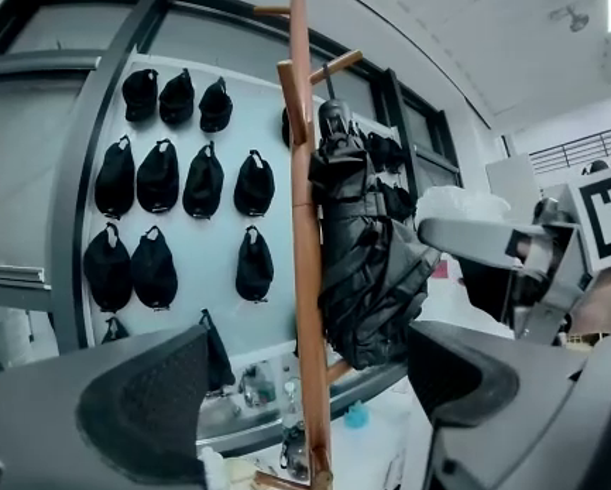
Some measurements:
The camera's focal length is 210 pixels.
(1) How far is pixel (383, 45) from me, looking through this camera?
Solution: ~1087 mm
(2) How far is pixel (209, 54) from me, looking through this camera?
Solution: ~792 mm
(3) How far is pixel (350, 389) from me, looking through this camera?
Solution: ~950 mm
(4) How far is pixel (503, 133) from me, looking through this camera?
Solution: ~2255 mm
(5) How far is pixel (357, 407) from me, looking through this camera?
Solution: ~849 mm
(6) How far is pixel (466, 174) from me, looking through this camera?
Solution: ~1687 mm
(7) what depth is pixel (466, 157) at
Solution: ~1669 mm
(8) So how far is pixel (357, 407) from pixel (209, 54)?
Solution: ~1859 mm
